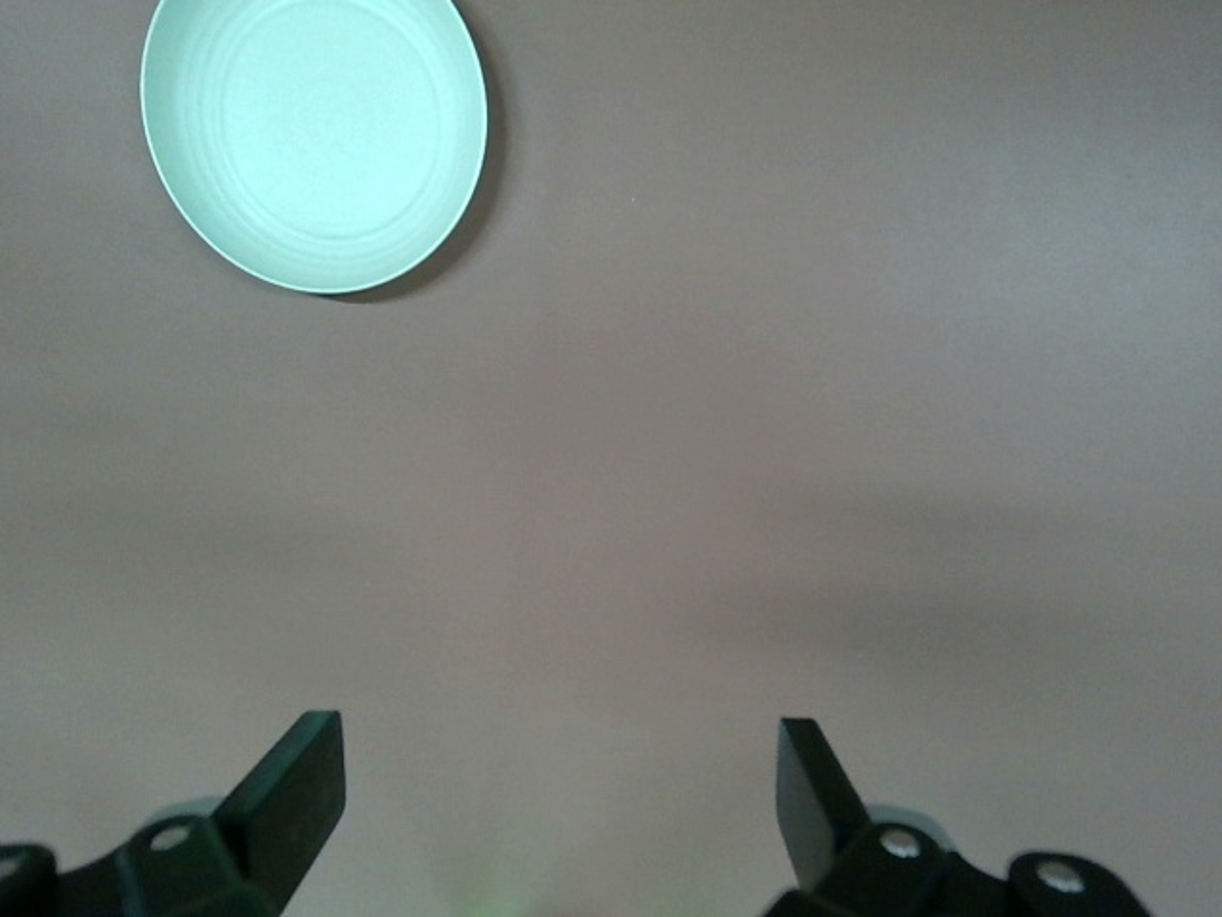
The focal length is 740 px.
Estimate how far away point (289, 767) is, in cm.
12.6
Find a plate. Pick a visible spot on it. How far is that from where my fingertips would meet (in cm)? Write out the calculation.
Where the fingertips would meet: at (567, 730), depth: about 16.4 cm
Plate: at (316, 128), depth: about 49.8 cm
Ahead = object depth - fingertip depth = 49.8 - 16.4 = 33.4 cm
Right of the fingertips: about -19.3 cm
Down from the fingertips: about -28.6 cm
Total distance = sqrt(ahead^2 + right^2 + down^2) = sqrt(33.4^2 + (-19.3)^2 + (-28.6)^2) = 48.0 cm
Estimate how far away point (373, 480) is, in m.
0.55
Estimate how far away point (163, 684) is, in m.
0.59
